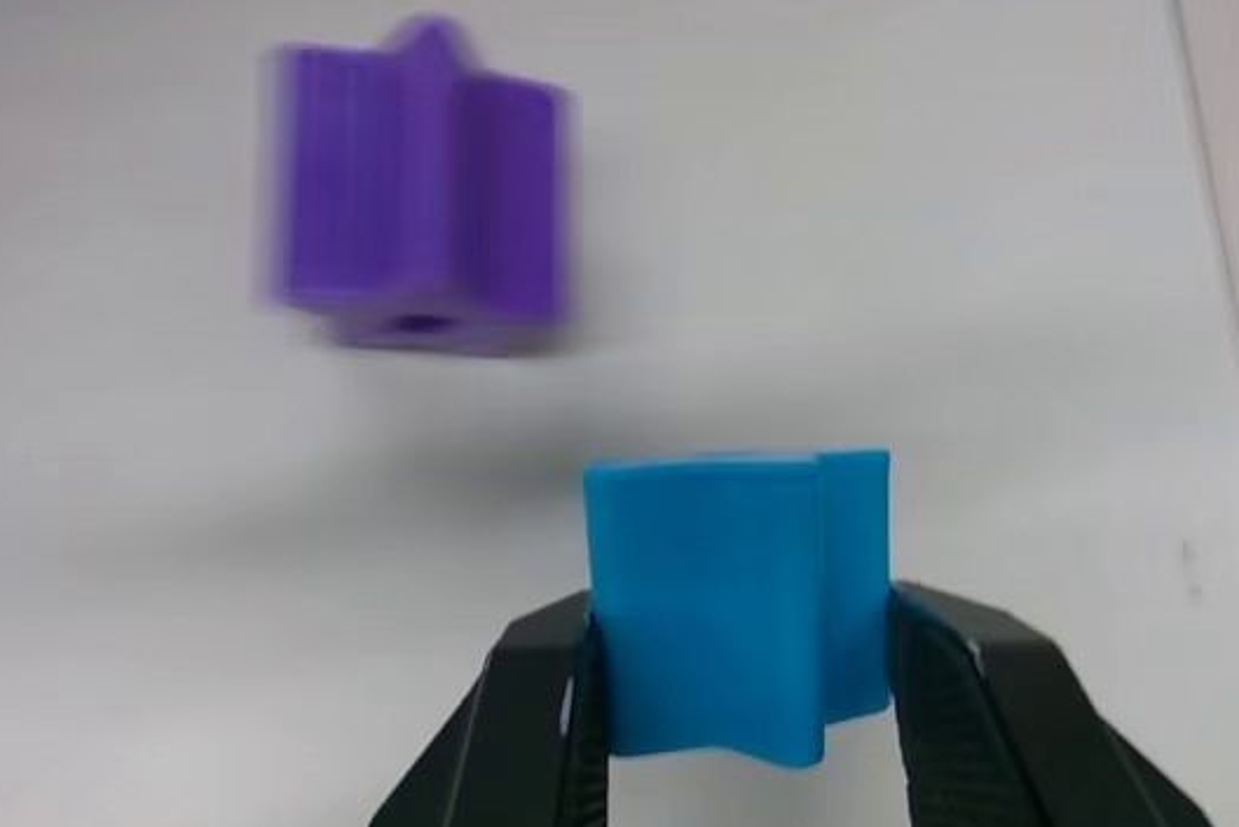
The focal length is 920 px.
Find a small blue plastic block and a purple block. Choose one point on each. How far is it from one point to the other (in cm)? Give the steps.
Small blue plastic block: pixel (734, 603), depth ≈ 8.6 cm
Purple block: pixel (420, 200), depth ≈ 9.5 cm
Difference across the image ≈ 5.2 cm
Depth difference = 9.5 − 8.6 = 0.9 cm
Distance = √(difference across the image² + depth difference²) = √(5.2² + 0.9²) = 5.3 cm
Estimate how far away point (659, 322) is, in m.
0.140
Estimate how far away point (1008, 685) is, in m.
0.071
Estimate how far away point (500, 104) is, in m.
0.103
